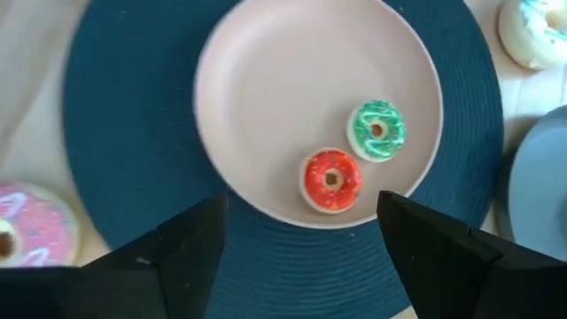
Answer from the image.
Does the red donut @ (331, 178) need to move down or up in the image so that it reaches the tiny green donut @ (376, 125)? Up
Is the tiny green donut @ (376, 125) skinnier than 3 inches? True or false? True
From the camera's view, to reach the pink-frosted donut @ (38, 222), which way must the tiny green donut @ (376, 125) travel horizontally? Left
For the pink-frosted donut @ (38, 222) to end up at the red donut @ (331, 178), does it shift right or left? Right
